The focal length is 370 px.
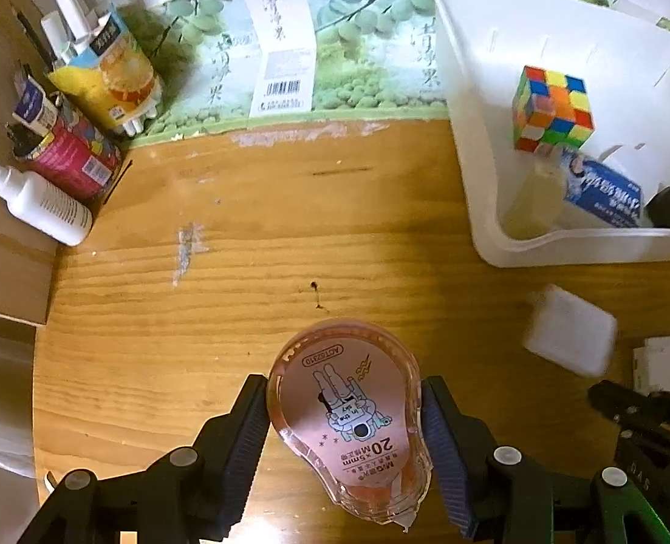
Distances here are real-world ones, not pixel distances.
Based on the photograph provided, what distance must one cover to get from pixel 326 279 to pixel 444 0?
265 mm

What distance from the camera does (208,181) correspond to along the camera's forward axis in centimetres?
30.7

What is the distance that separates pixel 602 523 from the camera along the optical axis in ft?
0.153

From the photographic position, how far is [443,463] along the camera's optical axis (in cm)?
8.4

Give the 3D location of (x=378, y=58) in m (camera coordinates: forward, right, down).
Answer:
(0.327, 0.042, -0.213)

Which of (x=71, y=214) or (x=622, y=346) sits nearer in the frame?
(x=622, y=346)

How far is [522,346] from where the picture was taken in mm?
237

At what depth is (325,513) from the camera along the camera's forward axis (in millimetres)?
220

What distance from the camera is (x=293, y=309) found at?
265mm

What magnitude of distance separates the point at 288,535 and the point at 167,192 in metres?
0.300

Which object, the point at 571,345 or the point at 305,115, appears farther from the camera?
the point at 305,115

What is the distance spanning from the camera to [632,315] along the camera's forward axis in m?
0.230

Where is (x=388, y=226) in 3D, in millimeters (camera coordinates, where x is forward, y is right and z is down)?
(275, 40, -34)

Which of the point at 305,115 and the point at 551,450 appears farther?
the point at 305,115

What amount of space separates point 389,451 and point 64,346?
32.5 cm

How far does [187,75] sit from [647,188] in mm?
473

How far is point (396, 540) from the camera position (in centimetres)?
20.8

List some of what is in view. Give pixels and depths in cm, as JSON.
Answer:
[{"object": "correction tape", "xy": [351, 418], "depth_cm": 10.3}]
